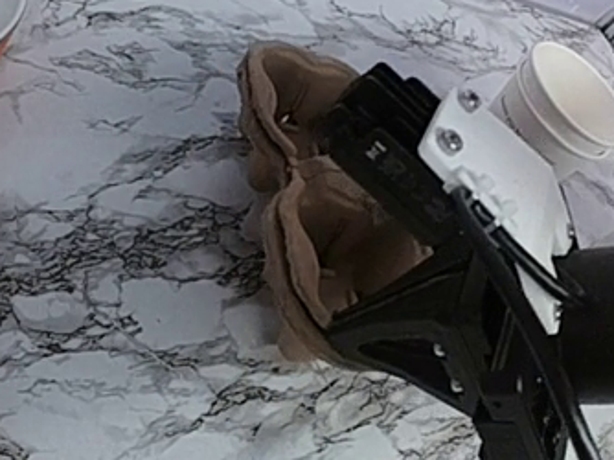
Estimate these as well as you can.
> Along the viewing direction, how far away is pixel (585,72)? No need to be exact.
40 centimetres
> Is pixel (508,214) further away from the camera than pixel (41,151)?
No
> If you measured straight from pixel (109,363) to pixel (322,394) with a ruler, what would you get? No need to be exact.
12 centimetres
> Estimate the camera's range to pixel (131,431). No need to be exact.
29 centimetres
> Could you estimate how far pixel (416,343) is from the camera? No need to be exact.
25 centimetres
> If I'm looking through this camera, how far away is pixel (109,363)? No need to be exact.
30 centimetres
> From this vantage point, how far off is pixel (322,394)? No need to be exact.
34 centimetres
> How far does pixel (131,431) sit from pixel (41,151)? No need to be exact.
17 centimetres
